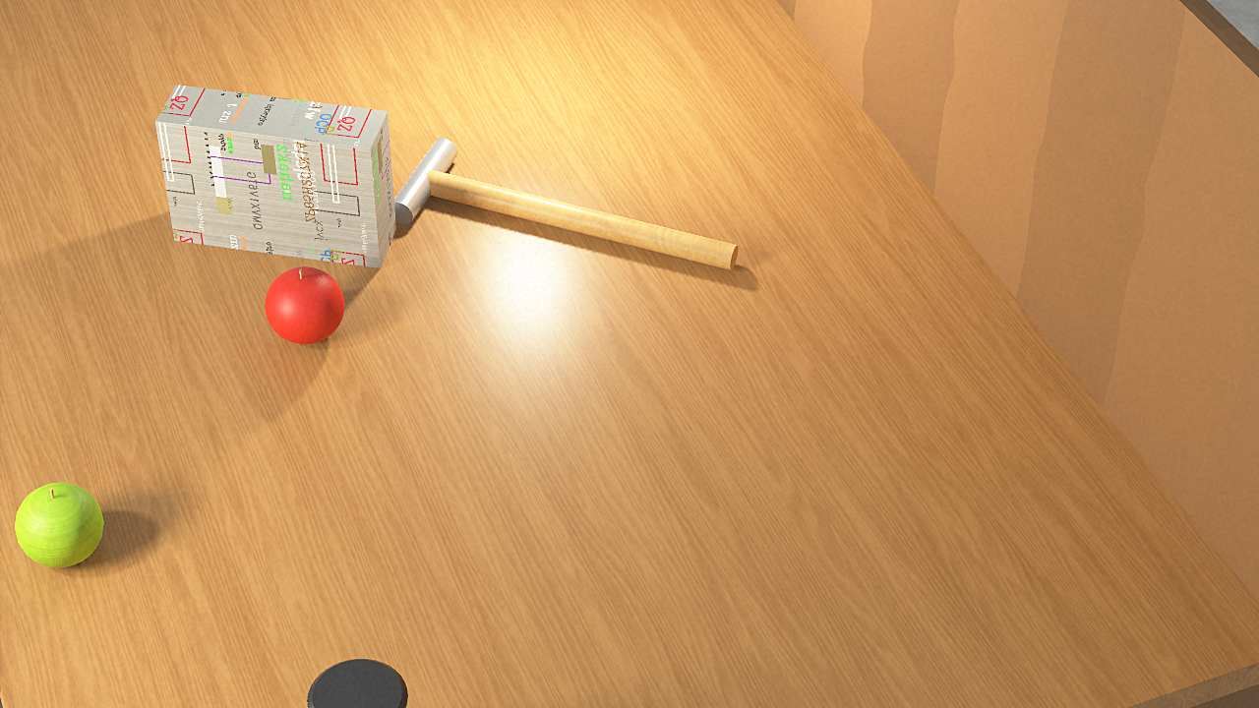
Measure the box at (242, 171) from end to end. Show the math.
Actual size ≈ 21.9 cm
Edges: (161, 161), (392, 191)
Apparent size = √((392 - 161)² + (191 - 161)²) = 233 px
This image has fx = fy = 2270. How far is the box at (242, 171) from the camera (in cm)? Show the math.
Depth = focal length · actual size / apparent size = 2270 · 21.9 / 233 = 213.4 cm
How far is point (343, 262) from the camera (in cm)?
218.7
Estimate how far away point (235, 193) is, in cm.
215.3
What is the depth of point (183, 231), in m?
2.200
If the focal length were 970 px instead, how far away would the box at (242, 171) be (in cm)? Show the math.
Depth = focal length · actual size / apparent size = 970 · 21.9 / 233 = 91.2 cm
